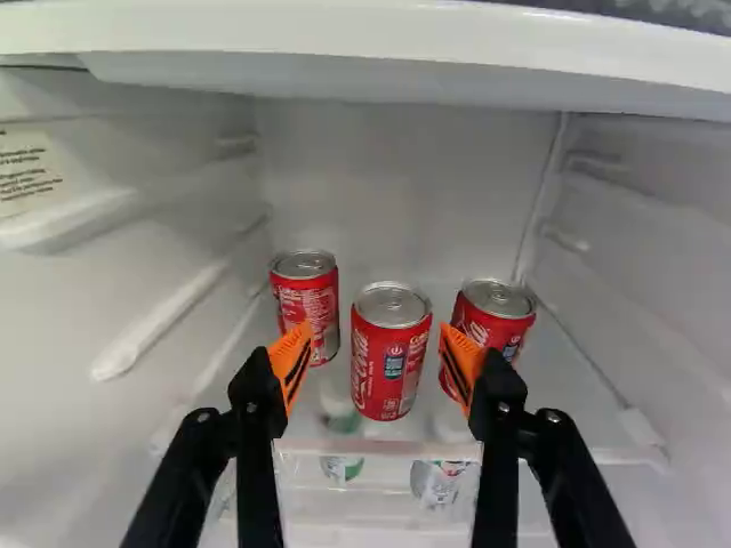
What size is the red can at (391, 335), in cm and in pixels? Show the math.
Physical span ≈ 11.1 cm
Endpoints: (391, 281), (391, 419)
Span in the image = 419 − 281 = 138 px
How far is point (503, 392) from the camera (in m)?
0.12
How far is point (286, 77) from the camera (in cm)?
10.8
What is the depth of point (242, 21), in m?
0.08
